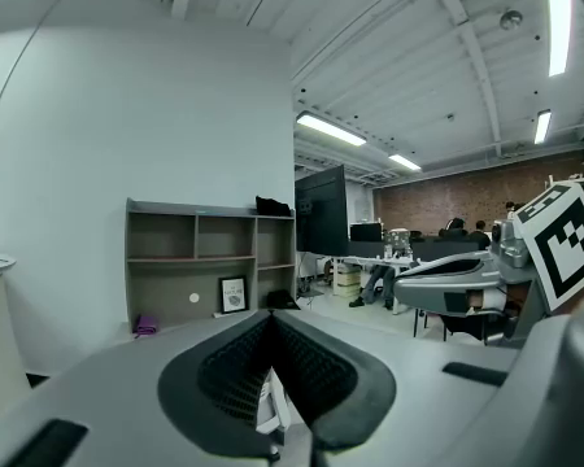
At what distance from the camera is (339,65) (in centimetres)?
164.9

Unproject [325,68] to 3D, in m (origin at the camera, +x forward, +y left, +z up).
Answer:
(1.696, -0.398, 1.788)

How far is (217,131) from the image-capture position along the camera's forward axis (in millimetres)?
982

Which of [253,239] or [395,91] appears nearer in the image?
[253,239]

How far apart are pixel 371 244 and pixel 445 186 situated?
3564 mm

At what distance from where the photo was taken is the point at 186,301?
0.916 m

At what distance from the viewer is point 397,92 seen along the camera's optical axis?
2043 millimetres

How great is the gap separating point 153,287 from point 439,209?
6.145m

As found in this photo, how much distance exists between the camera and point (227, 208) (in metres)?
1.039

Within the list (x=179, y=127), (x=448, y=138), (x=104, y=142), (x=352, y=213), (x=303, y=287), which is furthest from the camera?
(x=352, y=213)

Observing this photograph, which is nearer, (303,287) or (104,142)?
(104,142)

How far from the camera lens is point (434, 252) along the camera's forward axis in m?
2.174

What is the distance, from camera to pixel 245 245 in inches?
43.25

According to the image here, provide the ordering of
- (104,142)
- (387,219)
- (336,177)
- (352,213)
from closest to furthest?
(104,142), (336,177), (352,213), (387,219)

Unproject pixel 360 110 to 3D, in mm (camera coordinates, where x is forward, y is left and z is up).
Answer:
(2534, -1055, 1809)

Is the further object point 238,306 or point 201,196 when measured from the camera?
point 238,306

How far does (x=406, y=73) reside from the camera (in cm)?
166.9

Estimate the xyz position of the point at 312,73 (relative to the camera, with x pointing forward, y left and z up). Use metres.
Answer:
(1.776, -0.260, 1.785)

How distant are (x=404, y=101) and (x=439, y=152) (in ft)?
8.371

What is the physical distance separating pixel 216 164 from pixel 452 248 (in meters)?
2.575

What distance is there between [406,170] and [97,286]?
6173 mm

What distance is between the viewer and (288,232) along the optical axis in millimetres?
1212

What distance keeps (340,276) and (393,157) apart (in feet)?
8.408
